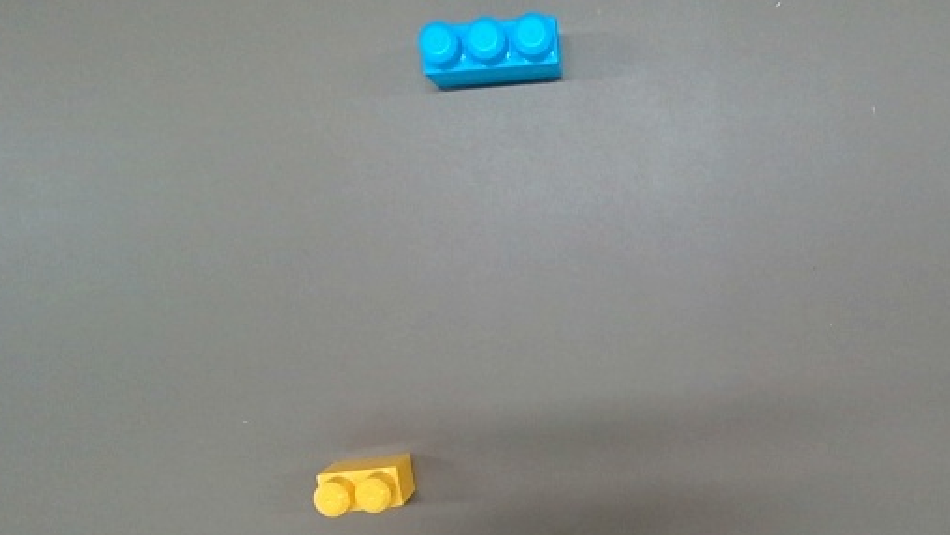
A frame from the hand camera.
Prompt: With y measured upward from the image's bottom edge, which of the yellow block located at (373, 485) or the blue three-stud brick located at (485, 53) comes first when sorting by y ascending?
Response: the yellow block

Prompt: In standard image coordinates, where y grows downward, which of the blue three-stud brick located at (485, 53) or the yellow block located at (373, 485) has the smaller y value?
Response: the blue three-stud brick

